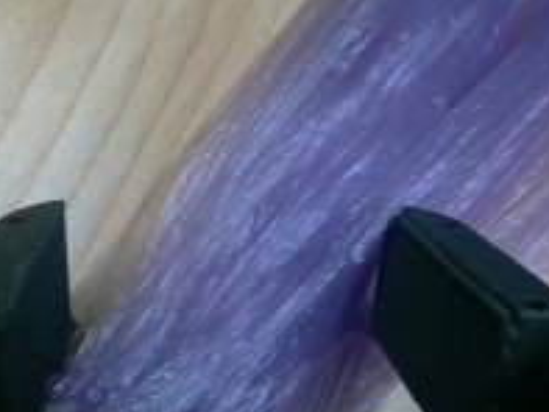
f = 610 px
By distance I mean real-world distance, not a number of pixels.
measured distance pixel <6, 410> to pixel <505, 4>	4.5 inches
pixel <422, 299> distance to camera	3.4 inches
closest between pixel <6, 410> and pixel <107, 162>	pixel <6, 410>
larger camera distance pixel <101, 335> or pixel <505, 4>	pixel <505, 4>
camera-to-pixel <380, 313> distance	3.8 inches
viewer distance to pixel <505, 382>	2.8 inches
estimated 3D distance, pixel <107, 162> to pixel <380, 313>	2.4 inches
